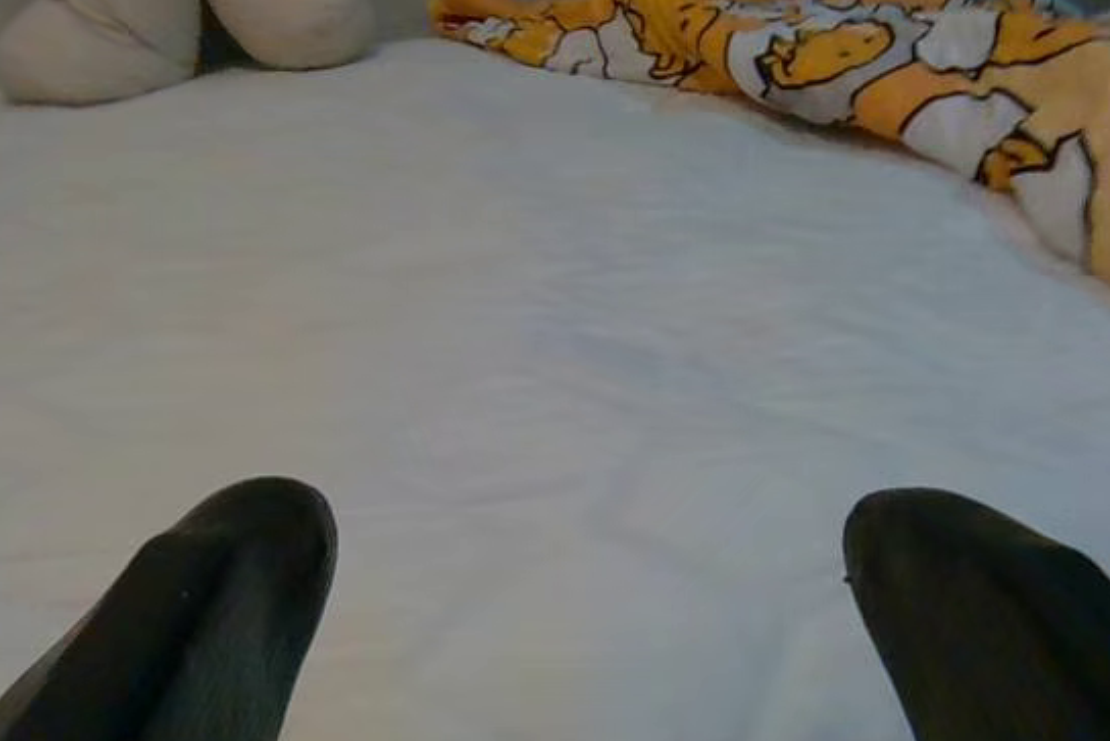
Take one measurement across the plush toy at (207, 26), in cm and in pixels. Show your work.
Real size ~ 42.9 cm
Edges: (9, 26), (372, 26)
Size in the image = 372 - 9 = 363 px
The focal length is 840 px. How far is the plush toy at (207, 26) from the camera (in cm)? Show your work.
Distance from the camera = focal length * real size / size in the image = 840 * 42.9 / 363 = 99.3 cm
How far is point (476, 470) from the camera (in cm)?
39.9
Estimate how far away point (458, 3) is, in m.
1.238
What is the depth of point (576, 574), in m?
0.342
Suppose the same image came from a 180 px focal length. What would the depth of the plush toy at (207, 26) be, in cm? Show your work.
Distance from the camera = focal length * real size / size in the image = 180 * 42.9 / 363 = 21.3 cm
